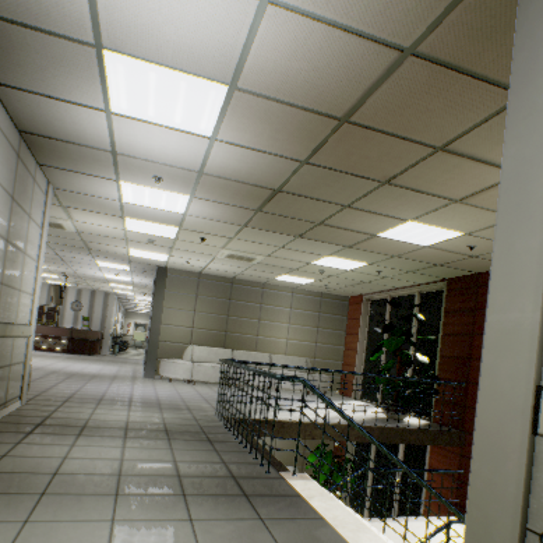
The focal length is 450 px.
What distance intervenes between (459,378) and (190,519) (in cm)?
772

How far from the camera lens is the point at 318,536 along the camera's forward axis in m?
2.75

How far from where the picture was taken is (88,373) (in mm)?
12381

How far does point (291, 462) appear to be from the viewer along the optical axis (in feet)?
44.5

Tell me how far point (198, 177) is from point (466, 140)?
10.7 ft

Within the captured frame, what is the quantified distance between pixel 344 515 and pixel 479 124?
341 centimetres

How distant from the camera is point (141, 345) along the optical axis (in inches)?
1621

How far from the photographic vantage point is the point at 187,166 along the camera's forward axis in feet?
18.6

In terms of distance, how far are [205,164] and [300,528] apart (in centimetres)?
414

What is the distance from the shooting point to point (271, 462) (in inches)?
181

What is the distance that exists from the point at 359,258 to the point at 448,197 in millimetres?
3837

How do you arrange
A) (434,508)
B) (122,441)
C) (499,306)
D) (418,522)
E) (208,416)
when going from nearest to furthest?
(499,306)
(122,441)
(208,416)
(418,522)
(434,508)

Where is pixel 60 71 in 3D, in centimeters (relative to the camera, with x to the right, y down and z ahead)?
(-172, -159, 404)

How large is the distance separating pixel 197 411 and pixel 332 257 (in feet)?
13.7

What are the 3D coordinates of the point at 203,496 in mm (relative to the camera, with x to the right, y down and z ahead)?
(-545, 1789, 3331)

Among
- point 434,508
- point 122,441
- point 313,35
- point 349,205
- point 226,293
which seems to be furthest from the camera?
point 226,293

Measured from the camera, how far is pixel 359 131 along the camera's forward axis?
4.32 meters

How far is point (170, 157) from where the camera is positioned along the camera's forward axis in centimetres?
545

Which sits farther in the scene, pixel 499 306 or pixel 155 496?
pixel 155 496

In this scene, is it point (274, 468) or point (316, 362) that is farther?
point (316, 362)

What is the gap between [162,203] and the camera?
7.24 meters

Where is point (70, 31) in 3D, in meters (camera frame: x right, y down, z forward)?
(-1.41, -1.65, 3.52)

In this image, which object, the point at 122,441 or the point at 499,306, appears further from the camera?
the point at 122,441
